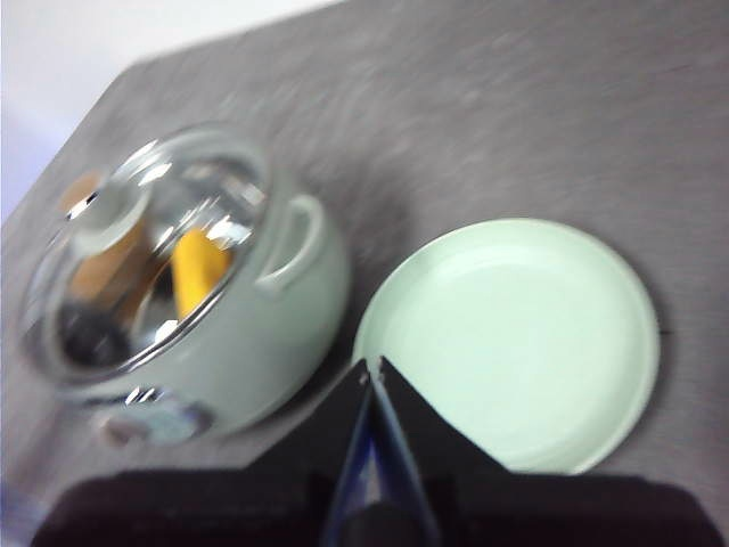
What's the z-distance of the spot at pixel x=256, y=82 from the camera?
Roughly 76.3cm
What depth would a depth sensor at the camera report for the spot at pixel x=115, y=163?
Roughly 83.4cm
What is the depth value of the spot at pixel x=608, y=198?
Roughly 39.0cm
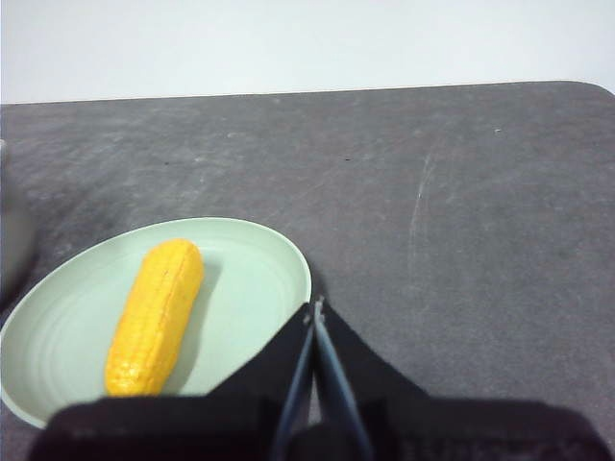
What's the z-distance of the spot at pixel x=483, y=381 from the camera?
Roughly 24.8cm
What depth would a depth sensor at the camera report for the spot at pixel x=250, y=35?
Roughly 72.4cm
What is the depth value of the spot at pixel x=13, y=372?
Roughly 25.5cm
